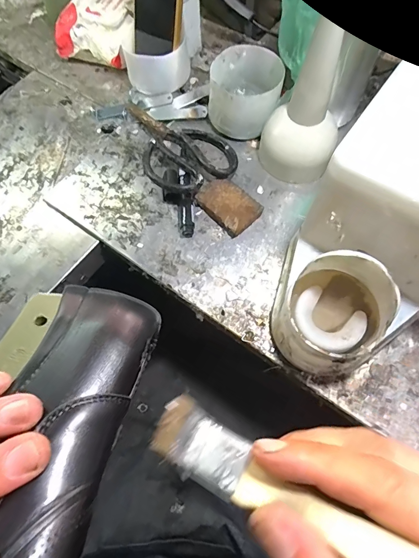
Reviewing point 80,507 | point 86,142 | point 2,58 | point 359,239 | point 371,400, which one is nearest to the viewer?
point 80,507

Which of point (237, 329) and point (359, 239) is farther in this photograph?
point (237, 329)

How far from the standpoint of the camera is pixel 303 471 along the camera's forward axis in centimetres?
13.6

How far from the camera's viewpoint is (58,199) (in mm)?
438

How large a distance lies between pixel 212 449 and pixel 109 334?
0.089 meters

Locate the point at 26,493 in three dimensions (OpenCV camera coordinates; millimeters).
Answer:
(-76, 89, 146)

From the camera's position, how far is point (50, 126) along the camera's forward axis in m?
0.493

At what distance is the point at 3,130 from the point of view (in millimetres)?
495

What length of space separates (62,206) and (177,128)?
17.7 cm

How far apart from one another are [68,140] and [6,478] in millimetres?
450

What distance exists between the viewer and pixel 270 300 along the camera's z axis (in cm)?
37.6

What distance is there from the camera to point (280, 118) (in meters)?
0.409

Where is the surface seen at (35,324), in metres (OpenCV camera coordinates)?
(-0.103, 0.027, 0.210)

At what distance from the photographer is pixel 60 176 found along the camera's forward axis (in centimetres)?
45.4

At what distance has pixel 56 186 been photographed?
1.467 feet

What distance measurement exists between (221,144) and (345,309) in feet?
0.829

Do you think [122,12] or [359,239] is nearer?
[359,239]

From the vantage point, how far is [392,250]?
0.289 meters

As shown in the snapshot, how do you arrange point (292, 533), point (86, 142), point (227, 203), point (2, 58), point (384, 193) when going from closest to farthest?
1. point (292, 533)
2. point (384, 193)
3. point (227, 203)
4. point (86, 142)
5. point (2, 58)

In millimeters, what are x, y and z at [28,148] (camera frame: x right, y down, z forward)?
(-244, -176, 479)

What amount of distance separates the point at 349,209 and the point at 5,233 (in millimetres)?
384

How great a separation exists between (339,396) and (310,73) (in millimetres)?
312

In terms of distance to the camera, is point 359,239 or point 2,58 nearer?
point 359,239
